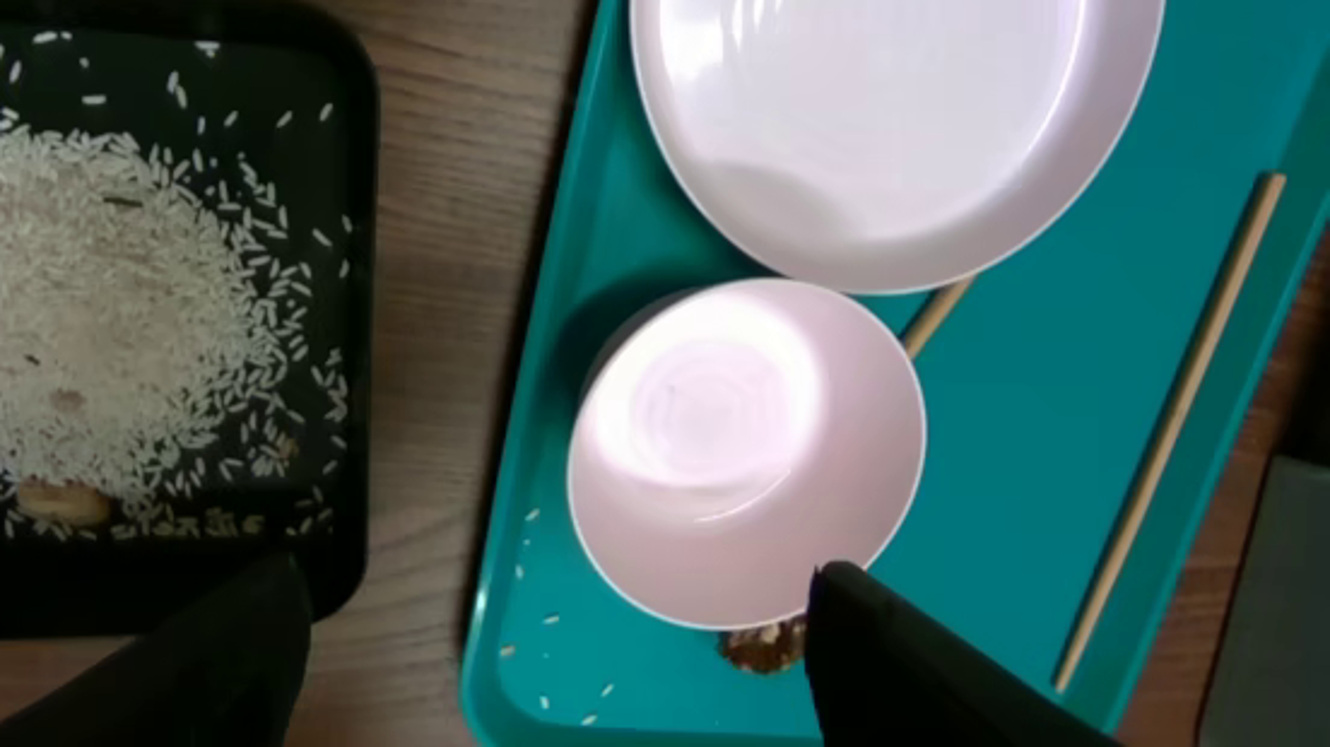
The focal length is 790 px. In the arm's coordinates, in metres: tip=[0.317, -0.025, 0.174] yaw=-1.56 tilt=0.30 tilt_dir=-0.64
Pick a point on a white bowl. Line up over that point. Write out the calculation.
White bowl: pixel (748, 425)
Where the gripper would land: (463, 300)
Gap right in the image ≈ 0.104 m
Gap up in the image ≈ -0.050 m
Image right, in the arm's axes = (cos(yaw), sin(yaw)) = (cos(-1.56), sin(-1.56)) = (0.011, -1.000)
Image up, in the arm's axes = (-sin(yaw), cos(yaw)) = (1.000, 0.011)
Move = gap right × image right + gap up × image up = 0.104 × (0.011, -1.000) + (-0.050) × (1.000, 0.011) = (-0.049, -0.105) m
Goal = tip + move = (0.317, -0.025) + (-0.049, -0.105) = (0.268, -0.130) m
Distance to move = √((-0.049)² + (-0.105)²) = 0.116 m
Lined up already (within 0.02 m)? 0.116 ≥ 0.02, so no
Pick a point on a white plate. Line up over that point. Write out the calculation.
White plate: pixel (899, 25)
Where the gripper would land: (463, 300)
Gap right in the image ≈ 0.150 m
Gap up in the image ≈ 0.093 m
Image right, in the arm's axes = (cos(yaw), sin(yaw)) = (cos(-1.56), sin(-1.56)) = (0.011, -1.000)
Image up, in the arm's axes = (-sin(yaw), cos(yaw)) = (1.000, 0.011)
Move = gap right × image right + gap up × image up = 0.150 × (0.011, -1.000) + 0.093 × (1.000, 0.011) = (0.095, -0.149) m
Goal = tip + move = (0.317, -0.025) + (0.095, -0.149) = (0.412, -0.174) m
Distance to move = √(0.095² + (-0.149)²) = 0.177 m
Lined up already (within 0.02 m)? 0.177 ≥ 0.02, so no
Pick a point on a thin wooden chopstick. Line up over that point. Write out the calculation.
Thin wooden chopstick: pixel (1268, 193)
Where the gripper would land: (463, 300)
Gap right in the image ≈ 0.318 m
Gap up in the image ≈ 0.036 m
Image right, in the arm's axes = (cos(yaw), sin(yaw)) = (cos(-1.56), sin(-1.56)) = (0.011, -1.000)
Image up, in the arm's axes = (-sin(yaw), cos(yaw)) = (1.000, 0.011)
Move = gap right × image right + gap up × image up = 0.318 × (0.011, -1.000) + 0.036 × (1.000, 0.011) = (0.039, -0.318) m
Goal = tip + move = (0.317, -0.025) + (0.039, -0.318) = (0.356, -0.343) m
Distance to move = √(0.039² + (-0.318)²) = 0.320 m
Lined up already (within 0.02 m)? 0.320 ≥ 0.02, so no
